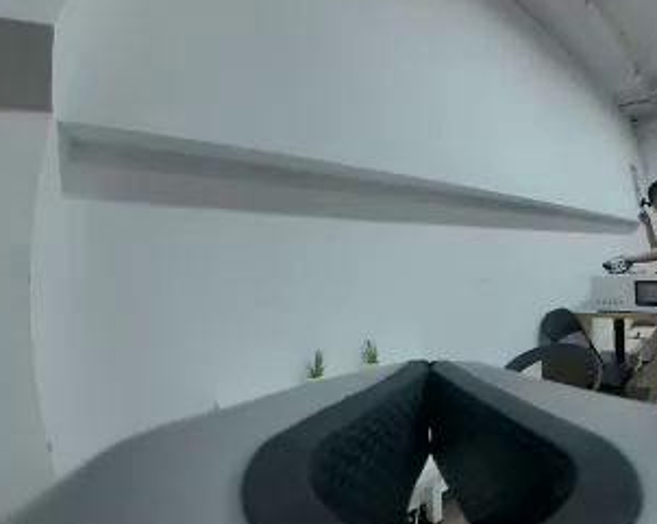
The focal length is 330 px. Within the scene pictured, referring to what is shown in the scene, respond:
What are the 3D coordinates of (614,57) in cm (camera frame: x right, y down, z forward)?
(283.9, -207.8, 208.9)

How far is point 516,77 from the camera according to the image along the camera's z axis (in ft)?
5.310

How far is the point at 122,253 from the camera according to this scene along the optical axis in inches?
36.49

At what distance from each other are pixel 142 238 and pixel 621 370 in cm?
249.2

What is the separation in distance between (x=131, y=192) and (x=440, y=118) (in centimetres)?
118.3

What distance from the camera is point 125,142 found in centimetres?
86.2

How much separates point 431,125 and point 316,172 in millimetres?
537

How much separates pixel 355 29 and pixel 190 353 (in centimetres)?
125.8

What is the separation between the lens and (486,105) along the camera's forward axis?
4.712 feet

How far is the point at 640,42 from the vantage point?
1.952m

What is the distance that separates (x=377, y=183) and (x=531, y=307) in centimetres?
130.6

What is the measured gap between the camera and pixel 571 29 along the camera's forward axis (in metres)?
1.910

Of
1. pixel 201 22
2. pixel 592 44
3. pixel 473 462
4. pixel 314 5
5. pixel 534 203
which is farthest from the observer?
pixel 592 44

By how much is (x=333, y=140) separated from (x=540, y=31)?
241.5 centimetres

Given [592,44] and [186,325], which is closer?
[186,325]

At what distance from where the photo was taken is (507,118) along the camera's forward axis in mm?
1524

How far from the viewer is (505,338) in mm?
1643

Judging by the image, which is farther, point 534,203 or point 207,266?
point 534,203

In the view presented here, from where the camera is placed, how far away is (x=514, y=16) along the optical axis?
1.715 m

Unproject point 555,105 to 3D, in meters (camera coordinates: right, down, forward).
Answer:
(1.661, -1.164, 1.868)

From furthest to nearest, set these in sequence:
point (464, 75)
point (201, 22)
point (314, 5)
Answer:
point (464, 75) > point (314, 5) > point (201, 22)

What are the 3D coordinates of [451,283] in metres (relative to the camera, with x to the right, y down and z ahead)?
(0.564, 0.114, 1.469)

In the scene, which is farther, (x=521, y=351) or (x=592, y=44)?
(x=592, y=44)
